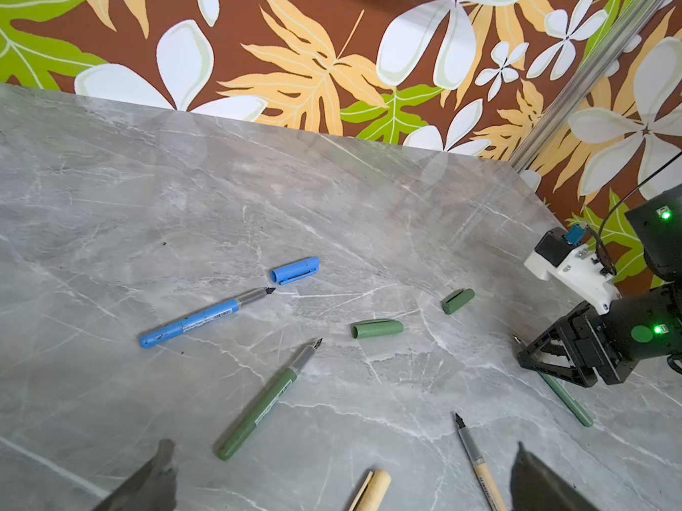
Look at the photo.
Out of the blue cap at <305, 267> and the dark green pen at <291, 372>, which is closer to the end effector? Answer: dark green pen
